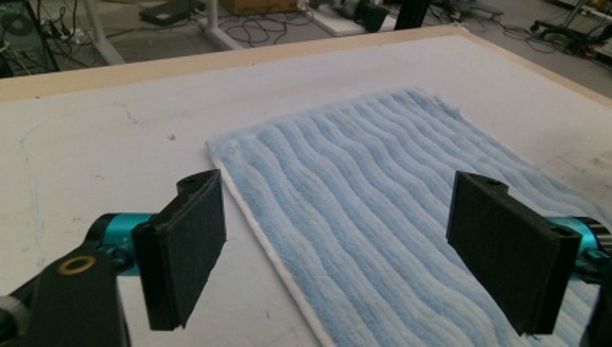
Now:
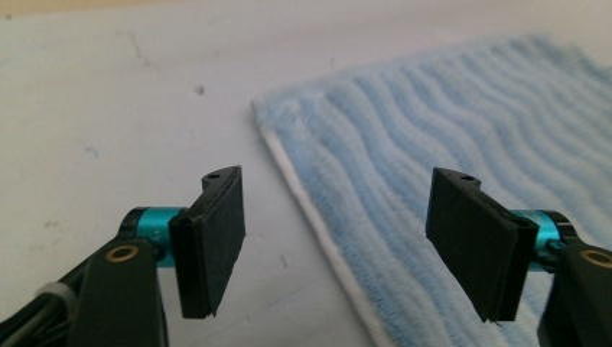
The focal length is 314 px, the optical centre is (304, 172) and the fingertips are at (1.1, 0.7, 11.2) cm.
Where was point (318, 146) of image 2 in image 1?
[248, 166]
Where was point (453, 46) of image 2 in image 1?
[351, 100]
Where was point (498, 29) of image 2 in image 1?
[385, 87]
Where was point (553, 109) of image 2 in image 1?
[414, 137]
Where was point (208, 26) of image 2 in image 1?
[178, 95]
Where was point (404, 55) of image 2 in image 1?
[315, 107]
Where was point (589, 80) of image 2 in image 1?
[443, 117]
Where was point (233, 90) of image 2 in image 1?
[194, 136]
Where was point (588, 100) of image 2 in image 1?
[441, 130]
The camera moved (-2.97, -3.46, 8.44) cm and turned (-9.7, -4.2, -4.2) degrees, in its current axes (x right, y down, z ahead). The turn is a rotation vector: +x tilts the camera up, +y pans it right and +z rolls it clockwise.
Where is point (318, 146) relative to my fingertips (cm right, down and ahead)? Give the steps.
Same point in image 1: (248, 166)
Lens distortion: small
Corrected for the turn = (248, 166) rotated by (9.7, 4.2, 4.2) degrees = (273, 109)
Disparity in x = 273 - 318 = -45 px
Pixels from centre = 273 - 304 = -31 px
Depth = (focal length · move right - pixels from centre · move ahead) / disparity = (314 · (-2.97) - (-31) · 8.44) / (-45) = (-932.58 - (-261.64)) / (-45) = -670.94 / (-45) = 14.9 cm
Right of the camera = (x - centre x) · depth / focal length = (318 - 304) · 14.9 / 314 = 0.7 cm
Down from the camera = (y - centre y) · depth / focal length = (146 - 172) · 14.9 / 314 = -1.2 cm
From the fingertips = (right, down, depth) - fingertips = (0.7, -1.2, 14.9) - (1.1, 0.7, 11.2) = (-0.4, -1.9, 3.7) cm
Would the fingertips close on that exact spot? no
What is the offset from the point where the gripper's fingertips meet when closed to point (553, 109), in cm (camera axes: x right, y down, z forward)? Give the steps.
Same point in image 1: (414, 137)
Lens distortion: small
Corrected for the turn = (414, 137) rotated by (9.7, 4.2, 4.2) degrees = (449, 89)
Disparity in x = 449 - 553 = -104 px
Pixels from centre = 449 - 304 = 145 px
Depth = (focal length · move right - pixels from centre · move ahead) / disparity = (314 · (-2.97) - 145 · 8.44) / (-104) = (-932.58 - 1223.8) / (-104) = -2156.38 / (-104) = 20.7 cm
Right of the camera ≈ 16.6 cm
Down from the camera ≈ -4.2 cm
From the fingertips = (right, down, depth) - fingertips = (16.6, -4.2, 20.7) - (1.1, 0.7, 11.2) = (15.5, -4.9, 9.5) cm
Would the fingertips close on that exact spot? no
